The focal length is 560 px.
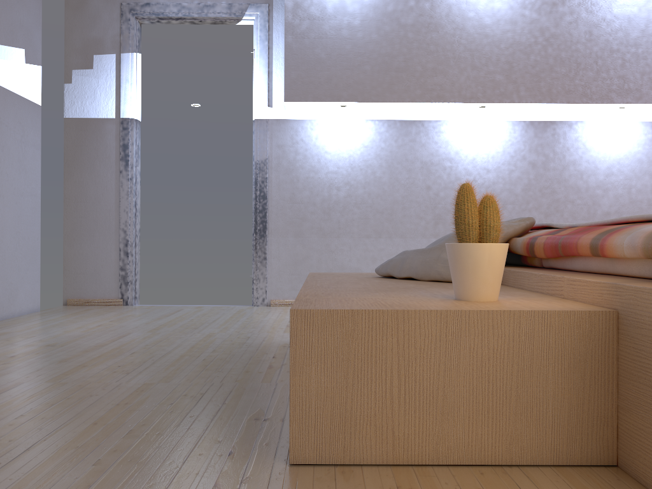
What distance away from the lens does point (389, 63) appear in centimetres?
373

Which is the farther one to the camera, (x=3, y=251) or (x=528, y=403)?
(x=3, y=251)

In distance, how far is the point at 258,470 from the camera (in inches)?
42.4

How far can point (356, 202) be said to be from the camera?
395cm

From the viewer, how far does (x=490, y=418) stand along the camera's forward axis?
1105 mm

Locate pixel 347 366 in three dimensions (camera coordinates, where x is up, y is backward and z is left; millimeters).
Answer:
(-238, -1104, -42)

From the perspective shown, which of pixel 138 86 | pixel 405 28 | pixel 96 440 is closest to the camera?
pixel 96 440

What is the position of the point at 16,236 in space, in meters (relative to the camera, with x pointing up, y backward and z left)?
(0.05, -3.31, 1.82)

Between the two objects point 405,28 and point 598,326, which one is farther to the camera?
point 405,28

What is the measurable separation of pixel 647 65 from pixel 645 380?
3442 mm

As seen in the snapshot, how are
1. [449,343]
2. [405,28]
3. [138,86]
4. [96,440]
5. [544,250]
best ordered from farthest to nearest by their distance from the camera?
[138,86], [405,28], [544,250], [96,440], [449,343]

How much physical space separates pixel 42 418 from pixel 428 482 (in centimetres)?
96

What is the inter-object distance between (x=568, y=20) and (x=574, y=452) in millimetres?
3423

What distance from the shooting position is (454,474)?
1.07 meters

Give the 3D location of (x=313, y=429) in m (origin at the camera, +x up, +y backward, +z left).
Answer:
(-0.36, -1.10, 0.02)

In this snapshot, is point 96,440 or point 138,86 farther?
point 138,86

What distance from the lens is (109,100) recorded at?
12.9 feet

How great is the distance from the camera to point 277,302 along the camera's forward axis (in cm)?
392

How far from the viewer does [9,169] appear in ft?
10.6

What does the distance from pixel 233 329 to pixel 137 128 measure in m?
1.87

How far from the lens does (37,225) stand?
3.56 metres

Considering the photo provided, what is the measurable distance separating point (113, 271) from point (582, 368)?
346cm

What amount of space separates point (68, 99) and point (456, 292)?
3.55 meters
